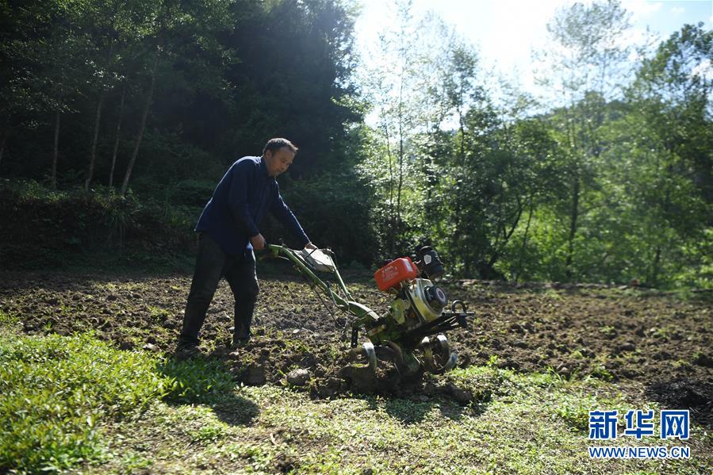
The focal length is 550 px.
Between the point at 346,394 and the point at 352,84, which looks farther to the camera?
the point at 352,84

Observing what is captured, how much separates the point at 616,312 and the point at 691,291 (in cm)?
423

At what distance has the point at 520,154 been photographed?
15734 mm

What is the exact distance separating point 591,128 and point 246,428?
19427 millimetres

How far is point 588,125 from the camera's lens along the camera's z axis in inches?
779

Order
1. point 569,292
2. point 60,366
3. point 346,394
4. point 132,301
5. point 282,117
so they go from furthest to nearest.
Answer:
point 282,117, point 569,292, point 132,301, point 346,394, point 60,366

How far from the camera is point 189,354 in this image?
4789 millimetres

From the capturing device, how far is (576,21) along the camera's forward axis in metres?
18.9

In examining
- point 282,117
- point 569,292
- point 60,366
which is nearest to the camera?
point 60,366

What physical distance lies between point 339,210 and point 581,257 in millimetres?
10449

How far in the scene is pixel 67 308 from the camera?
6.27 m

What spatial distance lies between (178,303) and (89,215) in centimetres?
482

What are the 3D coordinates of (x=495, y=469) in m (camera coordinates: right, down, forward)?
(0.84, 1.40, 3.31)

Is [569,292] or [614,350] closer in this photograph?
[614,350]

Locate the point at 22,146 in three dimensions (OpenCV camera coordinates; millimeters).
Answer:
(-8077, -2206, 13250)

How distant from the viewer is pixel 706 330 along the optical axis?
8172 mm

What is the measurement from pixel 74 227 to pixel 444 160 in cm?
916

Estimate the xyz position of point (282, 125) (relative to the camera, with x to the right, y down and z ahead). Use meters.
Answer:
(-2.22, -3.37, 16.52)

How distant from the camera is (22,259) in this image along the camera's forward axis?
977cm

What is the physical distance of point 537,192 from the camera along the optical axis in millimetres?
16625

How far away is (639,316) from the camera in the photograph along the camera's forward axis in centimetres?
920

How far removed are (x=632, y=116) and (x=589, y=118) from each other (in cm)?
140

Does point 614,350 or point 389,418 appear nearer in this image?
point 389,418
